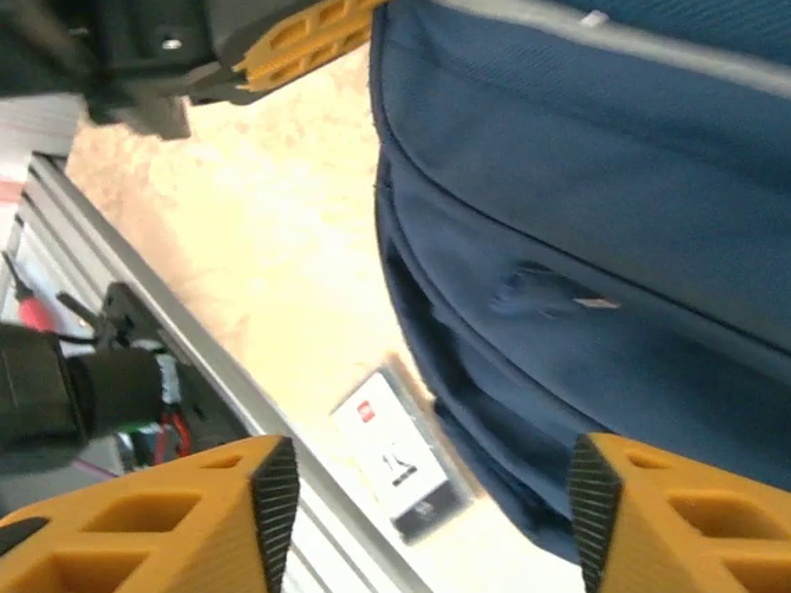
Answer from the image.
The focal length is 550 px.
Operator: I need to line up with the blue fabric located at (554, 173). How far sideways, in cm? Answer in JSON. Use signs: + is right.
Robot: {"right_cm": 3.0}
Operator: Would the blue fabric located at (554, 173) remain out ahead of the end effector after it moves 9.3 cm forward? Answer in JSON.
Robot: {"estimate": false}
